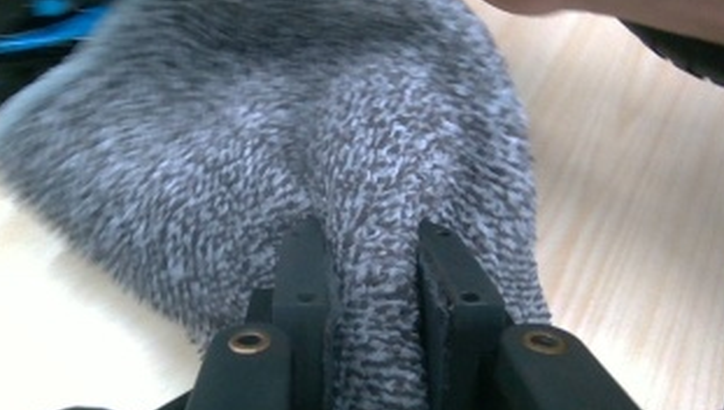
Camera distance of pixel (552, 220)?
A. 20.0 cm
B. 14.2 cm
A
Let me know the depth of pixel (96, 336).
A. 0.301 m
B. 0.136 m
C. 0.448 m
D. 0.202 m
B
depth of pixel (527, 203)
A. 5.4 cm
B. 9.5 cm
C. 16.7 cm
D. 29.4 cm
B
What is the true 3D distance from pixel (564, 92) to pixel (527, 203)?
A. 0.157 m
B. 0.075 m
A
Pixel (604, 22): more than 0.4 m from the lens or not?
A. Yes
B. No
B
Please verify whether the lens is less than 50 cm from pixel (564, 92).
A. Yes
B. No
A
